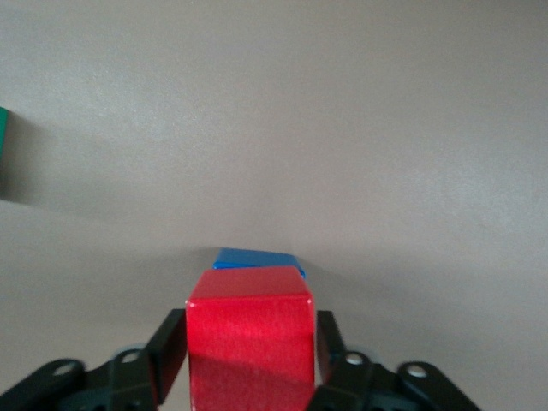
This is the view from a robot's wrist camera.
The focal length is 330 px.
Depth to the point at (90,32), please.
Roughly 20.9 centimetres

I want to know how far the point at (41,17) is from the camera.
Roughly 20.6 centimetres

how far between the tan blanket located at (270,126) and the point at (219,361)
No tan blanket in this image

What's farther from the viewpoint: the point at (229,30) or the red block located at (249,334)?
The point at (229,30)

